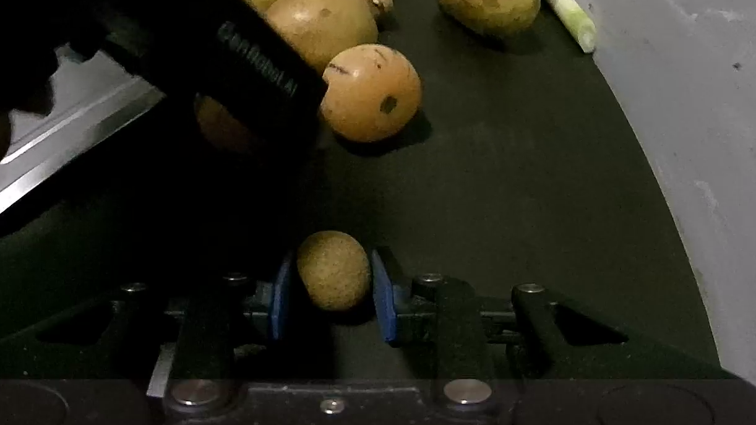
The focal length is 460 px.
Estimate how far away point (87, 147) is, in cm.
19.5
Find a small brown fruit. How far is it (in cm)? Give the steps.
Position in the image: (333, 268)
Edges: (318, 232), (353, 308)
Span in the image = sqrt((353 - 318)^2 + (308 - 232)^2) = 84 px
Physical span: about 2.7 cm
Distance from the camera = focal length * physical span / span in the image = 460 * 2.7 / 84 = 14.8 cm
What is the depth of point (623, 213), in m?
0.207
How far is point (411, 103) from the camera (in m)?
0.210
